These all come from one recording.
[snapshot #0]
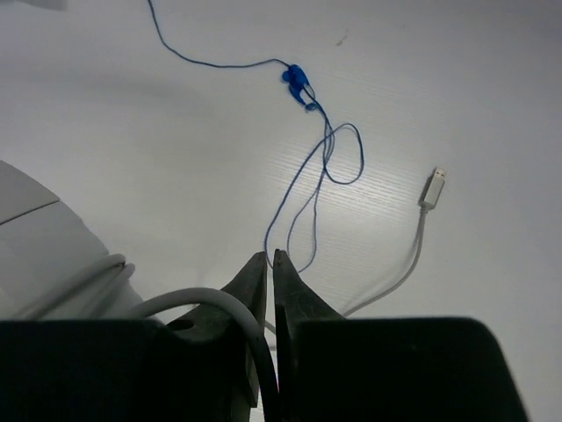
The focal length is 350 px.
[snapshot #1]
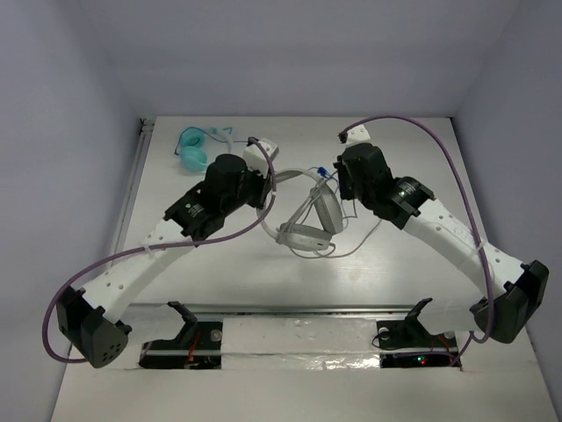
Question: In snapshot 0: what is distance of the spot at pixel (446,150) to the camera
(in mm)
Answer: 408

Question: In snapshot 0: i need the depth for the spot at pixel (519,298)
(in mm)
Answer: 396

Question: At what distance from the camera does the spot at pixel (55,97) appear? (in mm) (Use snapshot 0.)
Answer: 389

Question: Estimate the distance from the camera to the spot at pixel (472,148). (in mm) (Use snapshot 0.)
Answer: 409

